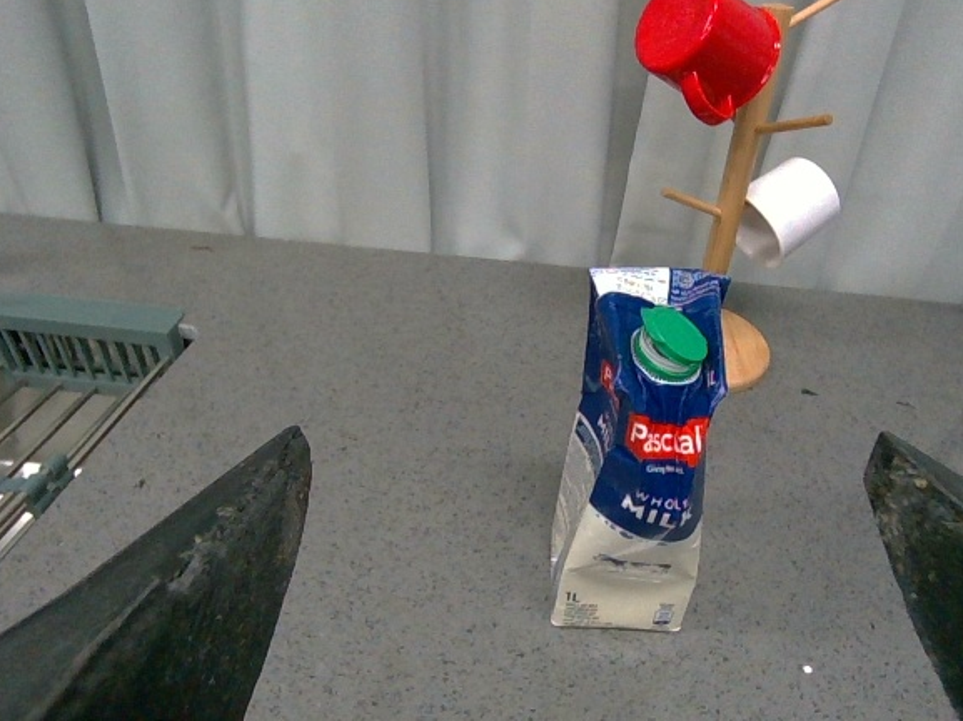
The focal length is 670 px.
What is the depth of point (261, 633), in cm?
8.5
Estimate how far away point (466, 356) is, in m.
0.587
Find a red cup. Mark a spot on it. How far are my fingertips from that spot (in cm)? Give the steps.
Where the fingertips would meet: at (589, 452), depth ≈ 10.2 cm
Red cup: at (706, 40), depth ≈ 40.5 cm
Forward = object depth - fingertip depth = 40.5 - 10.2 = 30.3 cm
Right of the fingertips ≈ 10.3 cm
Down from the fingertips ≈ -19.5 cm
Total distance = √(forward² + right² + down²) = √(30.3² + 10.3² + (-19.5)²) = 37.5 cm
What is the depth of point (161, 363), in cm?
60.1
